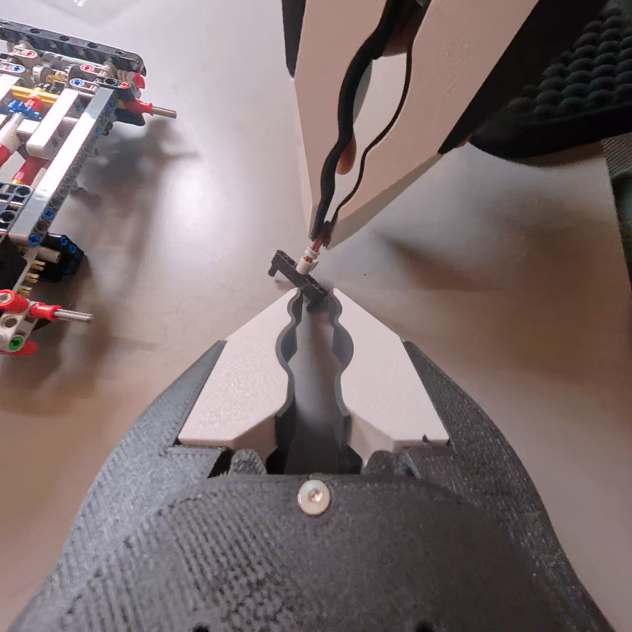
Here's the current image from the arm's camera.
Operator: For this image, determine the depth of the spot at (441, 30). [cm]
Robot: 7.6 centimeters, roughly.
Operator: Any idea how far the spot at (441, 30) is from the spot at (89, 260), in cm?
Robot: The distance is about 21.0 centimeters.
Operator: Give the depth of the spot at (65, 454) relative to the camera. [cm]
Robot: Roughly 13.5 centimeters.
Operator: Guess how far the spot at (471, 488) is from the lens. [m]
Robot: 0.055 meters from the camera.
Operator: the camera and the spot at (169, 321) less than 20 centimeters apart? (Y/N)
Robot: Y
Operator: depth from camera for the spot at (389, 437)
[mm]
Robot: About 64 millimeters from the camera.
